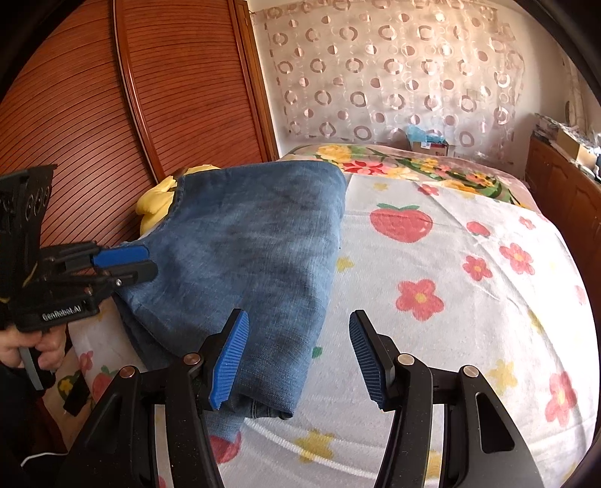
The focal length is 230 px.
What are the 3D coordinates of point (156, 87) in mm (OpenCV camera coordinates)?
(-522, -626, 583)

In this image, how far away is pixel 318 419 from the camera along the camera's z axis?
0.121 m

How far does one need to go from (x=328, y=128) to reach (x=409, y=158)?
1.011 metres

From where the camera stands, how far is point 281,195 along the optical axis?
24.5 centimetres

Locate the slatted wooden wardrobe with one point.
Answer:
(113, 113)

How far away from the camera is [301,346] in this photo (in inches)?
5.33

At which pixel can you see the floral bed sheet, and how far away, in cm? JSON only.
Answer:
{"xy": [451, 282], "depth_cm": 17.8}

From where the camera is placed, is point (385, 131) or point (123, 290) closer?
point (123, 290)

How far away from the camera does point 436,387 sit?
2.52 inches

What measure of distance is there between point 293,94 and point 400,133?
978 millimetres

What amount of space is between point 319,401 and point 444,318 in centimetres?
11.3

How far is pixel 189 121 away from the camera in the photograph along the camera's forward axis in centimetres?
77.6

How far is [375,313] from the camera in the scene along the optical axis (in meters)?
0.173

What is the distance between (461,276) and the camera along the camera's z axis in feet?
0.587

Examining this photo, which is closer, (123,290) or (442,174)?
(123,290)

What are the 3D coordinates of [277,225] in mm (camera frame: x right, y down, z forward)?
(-19, -29, 219)

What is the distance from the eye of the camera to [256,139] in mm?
1177

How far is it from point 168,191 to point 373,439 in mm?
790

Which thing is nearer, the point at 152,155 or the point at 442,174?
the point at 152,155
